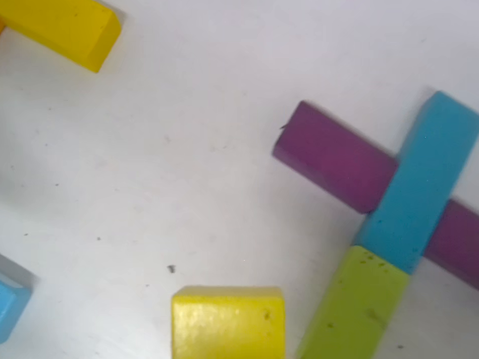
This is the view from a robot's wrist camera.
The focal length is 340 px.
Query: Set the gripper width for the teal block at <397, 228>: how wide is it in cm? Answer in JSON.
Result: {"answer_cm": 2.9}
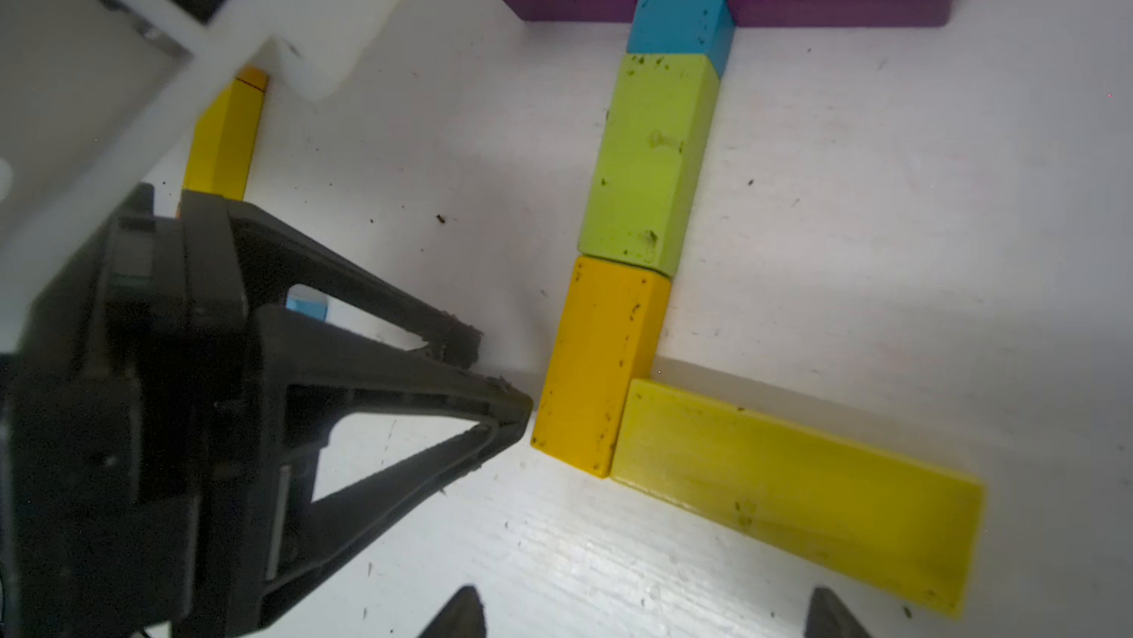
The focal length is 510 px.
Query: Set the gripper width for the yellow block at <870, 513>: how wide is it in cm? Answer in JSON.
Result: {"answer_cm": 2.9}
